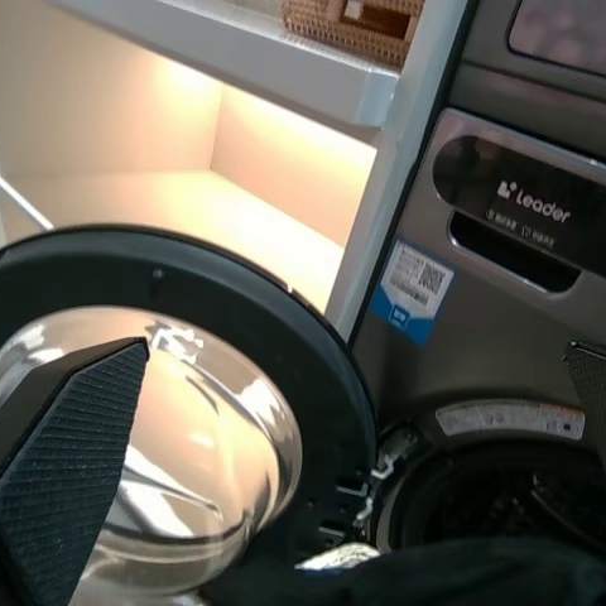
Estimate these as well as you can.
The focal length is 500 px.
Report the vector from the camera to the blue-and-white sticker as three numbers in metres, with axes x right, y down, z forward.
(0.094, -0.017, 0.422)
